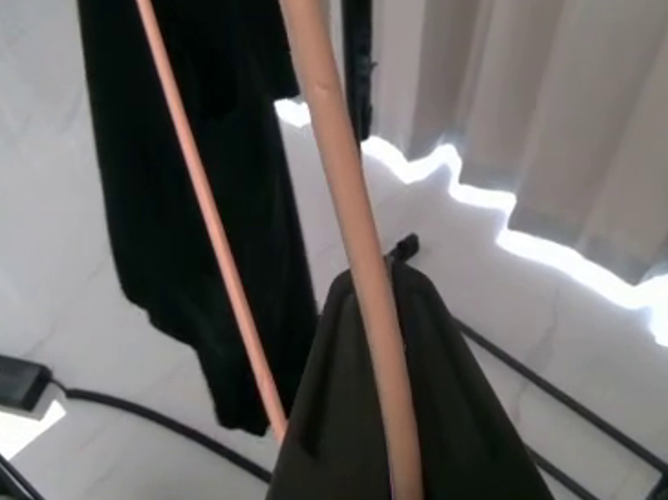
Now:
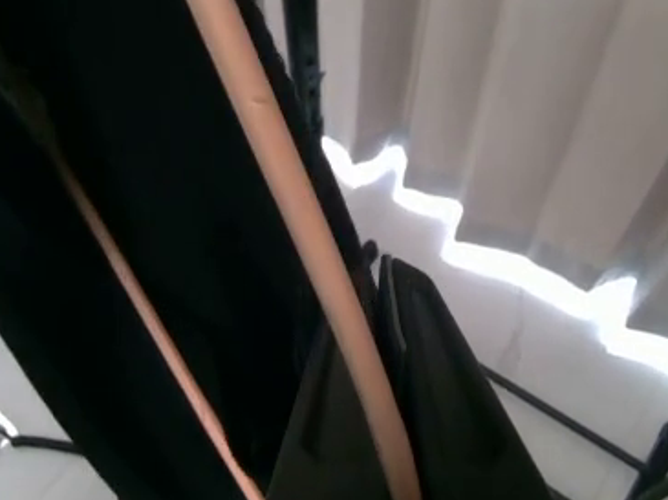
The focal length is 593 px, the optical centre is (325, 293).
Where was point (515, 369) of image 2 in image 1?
[546, 364]
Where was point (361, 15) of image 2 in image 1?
[417, 19]
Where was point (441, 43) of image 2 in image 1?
[493, 47]
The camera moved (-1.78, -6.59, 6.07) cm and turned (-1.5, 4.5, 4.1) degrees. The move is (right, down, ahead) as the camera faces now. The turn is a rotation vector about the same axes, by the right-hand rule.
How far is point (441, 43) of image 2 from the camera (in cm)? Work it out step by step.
In image 1: (493, 47)
Lens distortion: small
Without the rotation = (493, 47) rotated by (1.5, -4.5, -4.1) degrees = (427, 23)
Parallax in y = 23 - 43 = -20 px
Pixels from centre = 23 - 293 = -270 px
Depth = (focal length · move down - pixels from centre · move ahead) / parallax = (593 · (-6.59) - (-270) · 6.07) / (-20) = (-3907.87 - (-1638.9)) / (-20) = -2268.97 / (-20) = 113.4 cm
